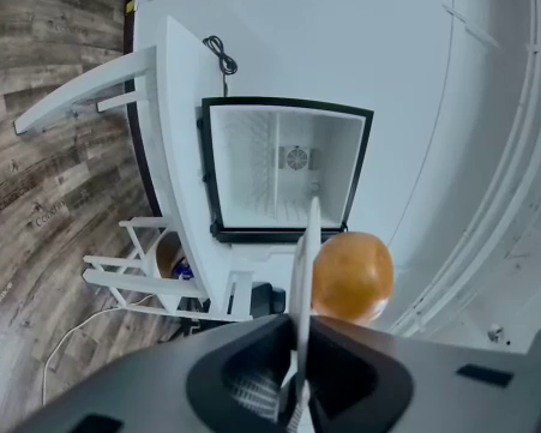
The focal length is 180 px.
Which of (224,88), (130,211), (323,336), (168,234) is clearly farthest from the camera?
(130,211)

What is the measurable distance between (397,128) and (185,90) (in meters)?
1.302

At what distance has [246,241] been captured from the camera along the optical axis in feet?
2.023

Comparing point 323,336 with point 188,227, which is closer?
point 323,336

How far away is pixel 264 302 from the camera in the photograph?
185.4 centimetres

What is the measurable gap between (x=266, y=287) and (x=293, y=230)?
132.0 cm

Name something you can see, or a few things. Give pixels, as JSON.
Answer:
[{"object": "plate", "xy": [304, 262]}, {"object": "bun", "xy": [353, 275]}]

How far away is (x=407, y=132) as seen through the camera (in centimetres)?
102.0

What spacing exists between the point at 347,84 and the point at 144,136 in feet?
4.276

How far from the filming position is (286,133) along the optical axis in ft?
2.143

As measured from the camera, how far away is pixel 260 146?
0.680m

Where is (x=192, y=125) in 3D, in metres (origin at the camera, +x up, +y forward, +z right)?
(0.238, 0.441, -0.207)

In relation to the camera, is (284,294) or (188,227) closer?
(188,227)

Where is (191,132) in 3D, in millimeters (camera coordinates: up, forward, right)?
(217, 440, -208)

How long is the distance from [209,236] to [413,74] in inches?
60.31

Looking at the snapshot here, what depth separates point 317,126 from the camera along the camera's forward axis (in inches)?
24.90

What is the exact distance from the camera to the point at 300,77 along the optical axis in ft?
2.988

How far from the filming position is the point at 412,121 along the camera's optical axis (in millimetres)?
973
